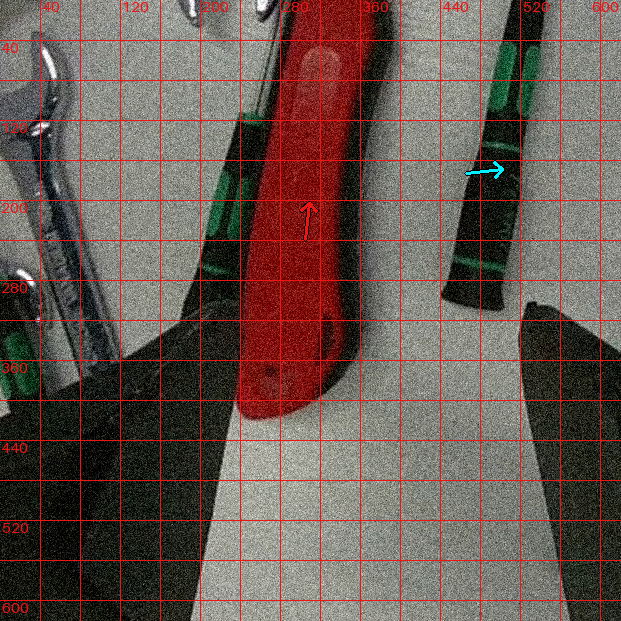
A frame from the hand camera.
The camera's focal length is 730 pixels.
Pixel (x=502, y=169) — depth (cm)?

21.0 cm

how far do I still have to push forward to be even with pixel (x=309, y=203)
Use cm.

6.1 cm

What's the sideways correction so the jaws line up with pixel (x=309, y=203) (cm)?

2.0 cm left

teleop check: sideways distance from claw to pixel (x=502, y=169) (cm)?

3.6 cm right

